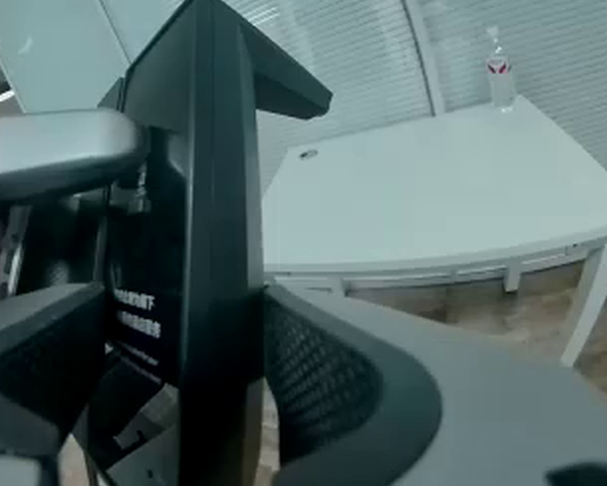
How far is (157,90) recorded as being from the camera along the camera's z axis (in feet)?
0.326

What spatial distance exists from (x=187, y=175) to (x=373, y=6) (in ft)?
3.304

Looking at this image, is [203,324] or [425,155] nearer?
[203,324]

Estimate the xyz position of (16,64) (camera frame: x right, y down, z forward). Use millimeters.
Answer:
(-1724, -1019, 1041)

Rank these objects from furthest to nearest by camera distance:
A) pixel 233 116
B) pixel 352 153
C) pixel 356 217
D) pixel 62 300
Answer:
1. pixel 352 153
2. pixel 356 217
3. pixel 233 116
4. pixel 62 300

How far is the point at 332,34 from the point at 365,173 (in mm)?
474

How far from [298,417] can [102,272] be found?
0.098 meters

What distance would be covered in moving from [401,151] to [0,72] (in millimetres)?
2674

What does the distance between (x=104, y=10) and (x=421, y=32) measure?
4.136ft

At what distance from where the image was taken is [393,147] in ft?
2.935

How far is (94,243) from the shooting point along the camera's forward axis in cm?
11.8

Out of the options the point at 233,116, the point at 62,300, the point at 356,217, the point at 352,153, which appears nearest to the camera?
the point at 62,300

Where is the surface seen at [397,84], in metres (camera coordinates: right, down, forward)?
(0.341, -0.494, 0.938)

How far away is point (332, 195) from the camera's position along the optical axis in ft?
2.677

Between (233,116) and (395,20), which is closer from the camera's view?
(233,116)

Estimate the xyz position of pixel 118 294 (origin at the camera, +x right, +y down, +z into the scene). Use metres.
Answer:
(-0.074, 0.026, 0.112)

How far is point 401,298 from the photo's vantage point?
1431 mm

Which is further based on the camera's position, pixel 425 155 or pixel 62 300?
pixel 425 155

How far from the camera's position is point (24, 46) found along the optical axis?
95.4 cm

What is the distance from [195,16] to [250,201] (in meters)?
0.076

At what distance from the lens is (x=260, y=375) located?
0.119 meters

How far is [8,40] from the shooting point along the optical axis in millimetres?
929

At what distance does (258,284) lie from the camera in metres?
0.113
